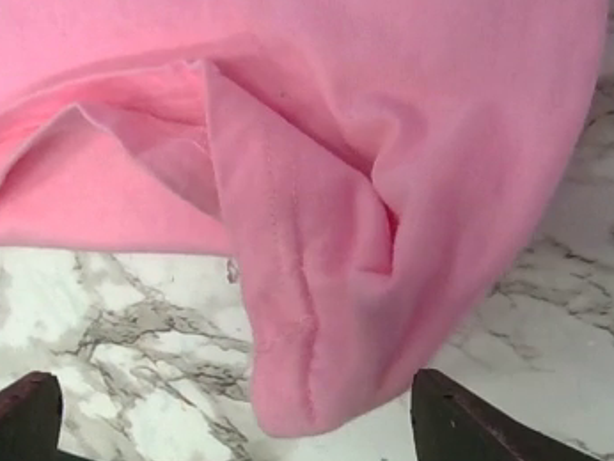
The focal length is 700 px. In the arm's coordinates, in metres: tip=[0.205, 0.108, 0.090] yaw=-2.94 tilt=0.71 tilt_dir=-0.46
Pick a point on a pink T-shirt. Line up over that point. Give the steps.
Pink T-shirt: at (311, 71)
Where the gripper would land: (326, 311)
Gap right in the image ≈ -0.025 m
Gap up in the image ≈ 0.053 m
Image right, in the arm's axes = (cos(yaw), sin(yaw)) = (cos(-2.94), sin(-2.94)) = (-0.980, -0.200)
Image up, in the arm's axes = (-sin(yaw), cos(yaw)) = (0.200, -0.980)
Move = gap right * image right + gap up * image up = -0.025 * (-0.980, -0.200) + 0.053 * (0.200, -0.980) = (0.035, -0.047) m
Target = tip + move = (0.205, 0.108) + (0.035, -0.047) = (0.240, 0.061) m
Length of the move = sqrt(0.035^2 + (-0.047)^2) = 0.059 m
Lined up before moving (within 0.02 m)? 0.059 >= 0.02, so no
